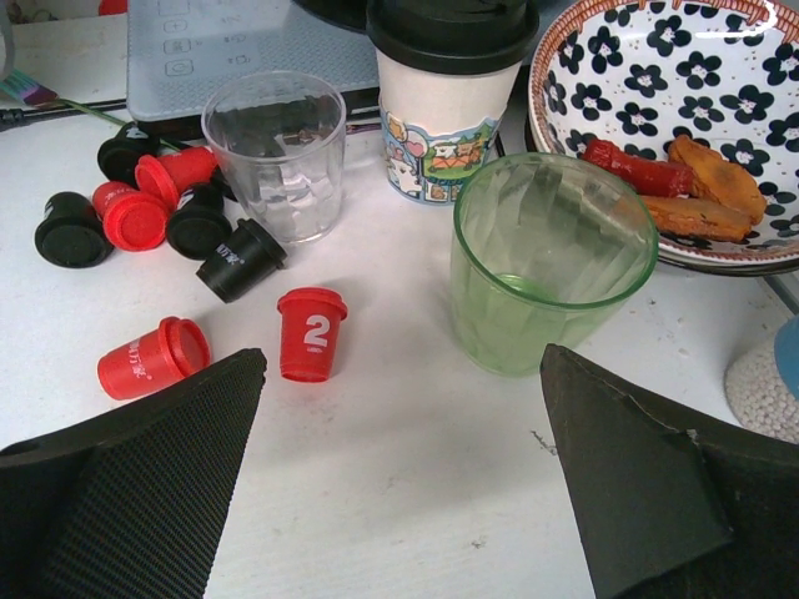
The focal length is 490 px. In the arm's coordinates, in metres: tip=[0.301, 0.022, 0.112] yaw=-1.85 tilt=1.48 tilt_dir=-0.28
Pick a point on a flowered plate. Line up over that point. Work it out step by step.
Flowered plate: at (642, 74)
Going straight down, the gripper lands at: (391, 464)
Gap right in the image ≈ 0.167 m
Gap up in the image ≈ 0.245 m
Image right, in the arm's axes = (cos(yaw), sin(yaw)) = (cos(-1.85), sin(-1.85)) = (-0.276, -0.961)
Image up, in the arm's axes = (-sin(yaw), cos(yaw)) = (0.961, -0.276)
Move = gap right * image right + gap up * image up = 0.167 * (-0.276, -0.961) + 0.245 * (0.961, -0.276) = (0.189, -0.228) m
Target = tip + move = (0.301, 0.022) + (0.189, -0.228) = (0.490, -0.206) m
Distance to move = sqrt(0.189^2 + (-0.228)^2) = 0.296 m
Lined up before the move (within 0.02 m)? 0.296 >= 0.02, so no
